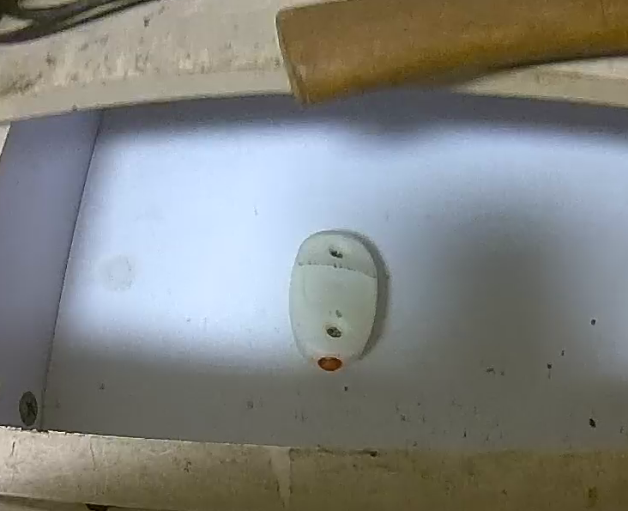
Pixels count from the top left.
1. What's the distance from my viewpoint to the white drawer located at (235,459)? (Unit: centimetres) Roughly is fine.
About 11 cm from the camera.
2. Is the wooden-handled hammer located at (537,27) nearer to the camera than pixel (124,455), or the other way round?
Pixel (124,455) is in front.
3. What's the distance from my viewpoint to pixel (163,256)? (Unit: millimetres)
Approximately 228 mm.
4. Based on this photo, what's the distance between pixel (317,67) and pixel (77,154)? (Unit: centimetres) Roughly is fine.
Roughly 12 cm in a straight line.
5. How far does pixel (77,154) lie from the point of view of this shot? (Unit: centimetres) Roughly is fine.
Depth: 23 cm.
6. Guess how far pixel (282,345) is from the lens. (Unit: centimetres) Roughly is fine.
21 cm, roughly.
